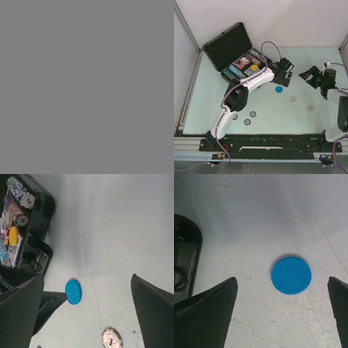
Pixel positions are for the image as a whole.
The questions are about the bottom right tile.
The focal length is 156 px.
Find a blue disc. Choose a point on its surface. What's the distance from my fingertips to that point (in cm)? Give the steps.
Where the fingertips would meet: at (282, 280), depth ~ 14.9 cm
Blue disc: at (291, 275), depth ~ 19.3 cm
Ahead = object depth - fingertip depth = 19.3 - 14.9 = 4.4 cm
Right of the fingertips ~ 1.1 cm
Down from the fingertips ~ -0.1 cm
Distance = sqrt(ahead**2 + right**2 + down**2) = sqrt(4.4**2 + 1.1**2 + (-0.1)**2) = 4.5 cm
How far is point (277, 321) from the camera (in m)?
0.223
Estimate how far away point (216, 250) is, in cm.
18.6
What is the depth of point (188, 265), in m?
0.173
